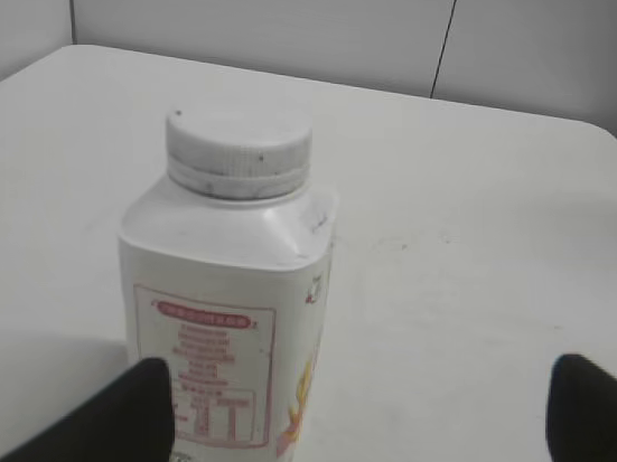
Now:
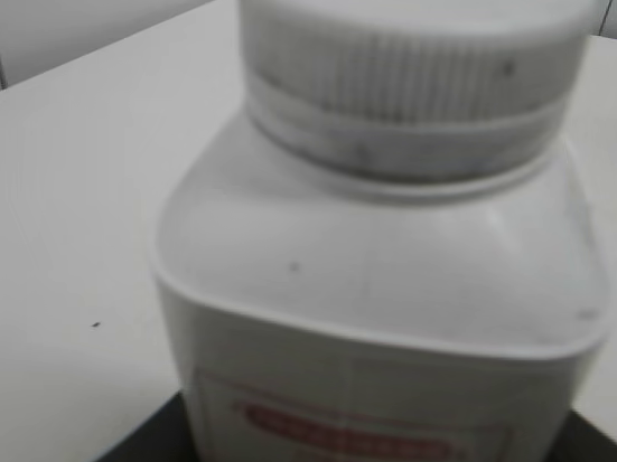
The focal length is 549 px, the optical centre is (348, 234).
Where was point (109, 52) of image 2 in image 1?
out of view
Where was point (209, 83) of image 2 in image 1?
[27, 200]
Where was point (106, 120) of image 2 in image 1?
out of view
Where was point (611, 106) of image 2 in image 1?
[476, 181]
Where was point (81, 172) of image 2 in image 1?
out of view
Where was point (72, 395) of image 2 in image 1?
out of view
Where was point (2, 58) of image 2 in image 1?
out of view
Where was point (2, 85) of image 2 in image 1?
out of view
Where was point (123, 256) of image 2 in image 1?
out of view
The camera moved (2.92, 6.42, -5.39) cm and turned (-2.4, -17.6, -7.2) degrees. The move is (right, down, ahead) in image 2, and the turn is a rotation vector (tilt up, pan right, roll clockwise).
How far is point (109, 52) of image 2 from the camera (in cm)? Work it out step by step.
In image 1: out of view, so can't triangulate
Estimated depth ≈ 45.8 cm
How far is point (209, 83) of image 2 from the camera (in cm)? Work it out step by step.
In image 1: (27, 200)
Lens distortion: small
With the camera's turn undone = (27, 200) rotated by (2.4, 17.6, 7.2) degrees = (230, 156)
Parallax in y = 156 - 83 = 73 px
Pixels from centre = 156 - 234 = -78 px
Depth = (focal length · move down - pixels from centre · move ahead) / parallax = (549 · 6.42 - (-78) · (-5.39)) / 73 = (3524.58 - 420.42) / 73 = 3104.16 / 73 = 42.5 cm
